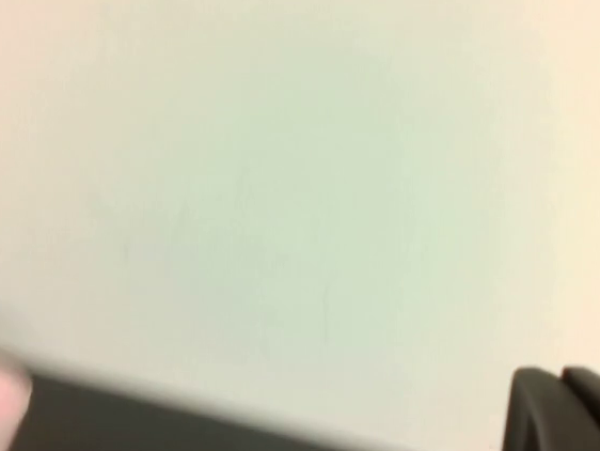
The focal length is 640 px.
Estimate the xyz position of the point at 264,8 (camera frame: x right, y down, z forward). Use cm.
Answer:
(-3.1, -19.0, 56.9)

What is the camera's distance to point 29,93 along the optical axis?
0.59 meters

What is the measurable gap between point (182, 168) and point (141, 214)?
0.06 m

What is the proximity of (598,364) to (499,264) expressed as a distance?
0.471ft

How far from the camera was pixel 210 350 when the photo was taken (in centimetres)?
64.3

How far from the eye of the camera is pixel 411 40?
0.57m

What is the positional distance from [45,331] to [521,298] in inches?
18.39

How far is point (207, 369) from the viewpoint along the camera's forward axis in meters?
0.65

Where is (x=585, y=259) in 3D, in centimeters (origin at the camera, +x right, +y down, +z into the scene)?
(26.6, 3.2, 60.9)

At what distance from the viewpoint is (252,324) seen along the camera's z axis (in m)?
0.64

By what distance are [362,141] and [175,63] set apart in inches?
7.15

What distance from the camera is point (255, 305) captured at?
62.9cm

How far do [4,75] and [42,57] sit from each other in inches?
1.54

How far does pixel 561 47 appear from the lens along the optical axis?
0.57m

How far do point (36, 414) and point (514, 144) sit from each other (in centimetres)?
47.5

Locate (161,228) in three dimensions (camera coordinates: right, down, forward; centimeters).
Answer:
(-13.2, 0.3, 61.3)

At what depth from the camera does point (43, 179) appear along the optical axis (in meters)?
0.61

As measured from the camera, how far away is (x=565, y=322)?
62.3cm
